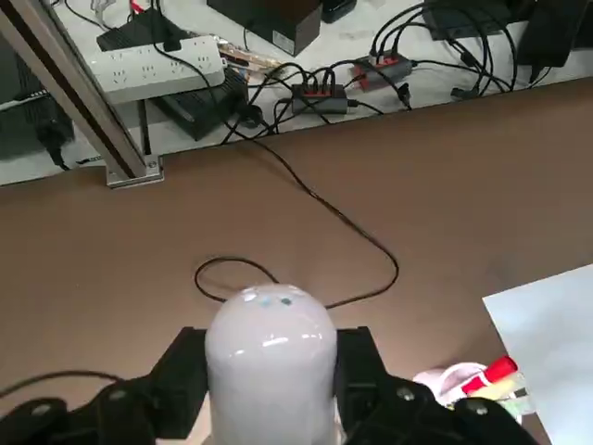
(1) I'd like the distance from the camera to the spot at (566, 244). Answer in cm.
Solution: 54.4 centimetres
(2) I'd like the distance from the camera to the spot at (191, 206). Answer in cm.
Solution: 54.1 centimetres
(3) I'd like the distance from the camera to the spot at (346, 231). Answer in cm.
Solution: 53.6 centimetres
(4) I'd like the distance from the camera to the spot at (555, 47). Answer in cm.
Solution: 66.2 centimetres
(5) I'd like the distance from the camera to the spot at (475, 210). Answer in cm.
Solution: 56.0 centimetres
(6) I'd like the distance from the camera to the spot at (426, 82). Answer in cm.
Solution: 67.1 centimetres
